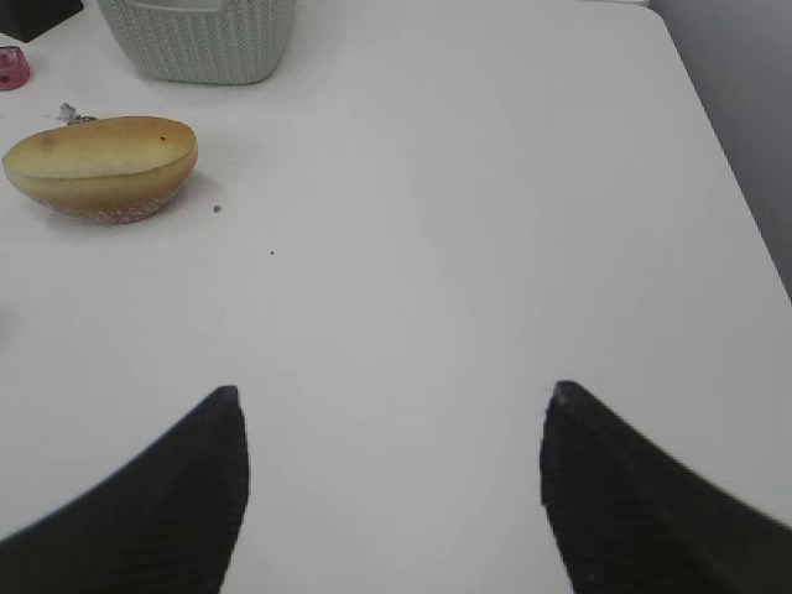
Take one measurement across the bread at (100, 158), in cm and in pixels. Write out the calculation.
Real size ≈ 6.6 cm
Edges: (100, 119), (100, 220)
Size in pixels = 220 - 119 = 101 px
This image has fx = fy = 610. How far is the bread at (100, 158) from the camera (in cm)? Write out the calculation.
Depth = focal length * real size / size in pixels = 610 * 6.6 / 101 = 39.9 cm
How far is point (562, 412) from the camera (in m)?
0.104
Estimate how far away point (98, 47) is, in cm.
54.8
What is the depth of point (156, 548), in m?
0.076
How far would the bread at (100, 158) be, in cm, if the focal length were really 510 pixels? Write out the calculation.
Depth = focal length * real size / size in pixels = 510 * 6.6 / 101 = 33.3 cm
